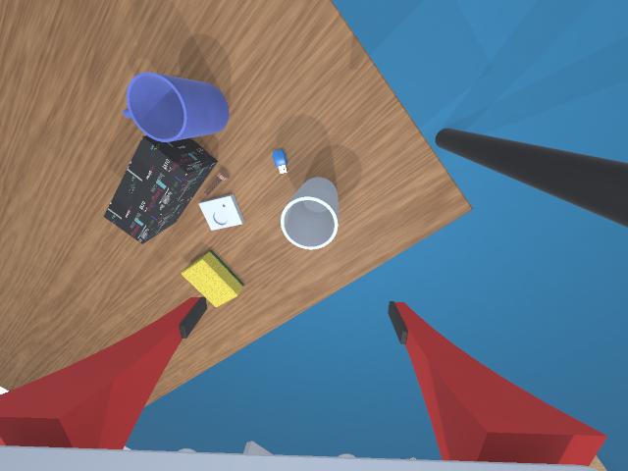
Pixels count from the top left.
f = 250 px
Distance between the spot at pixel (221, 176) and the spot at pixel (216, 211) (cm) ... 6.8 centimeters
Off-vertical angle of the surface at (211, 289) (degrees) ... 90°
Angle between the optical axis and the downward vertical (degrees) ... 28°
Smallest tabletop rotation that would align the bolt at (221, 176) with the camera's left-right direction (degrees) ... 43°
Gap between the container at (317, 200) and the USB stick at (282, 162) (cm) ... 3.1 centimeters
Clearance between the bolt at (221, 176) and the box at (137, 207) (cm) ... 1.0 centimeters
